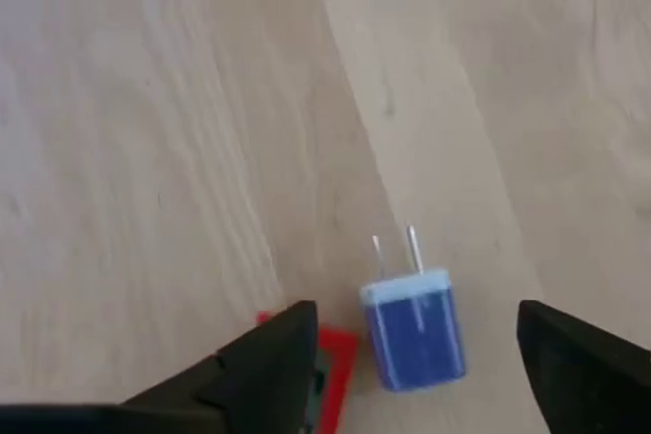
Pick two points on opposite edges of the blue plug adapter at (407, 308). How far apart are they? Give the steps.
Physical span ≈ 2.9 cm
Endpoints: (364, 319), (453, 298)
Span in the image = √((453 − 364)² + (319 − 298)²) = 91 px
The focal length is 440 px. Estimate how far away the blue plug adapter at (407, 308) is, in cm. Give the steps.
Depth = focal length × physical span / span in the image = 440 × 2.9 / 91 = 14.0 cm
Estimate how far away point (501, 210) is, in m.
0.17
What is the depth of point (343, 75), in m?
0.17
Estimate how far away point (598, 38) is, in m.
0.18
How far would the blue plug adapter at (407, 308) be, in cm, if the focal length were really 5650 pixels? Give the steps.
Depth = focal length × physical span / span in the image = 5650 × 2.9 / 91 = 180.1 cm
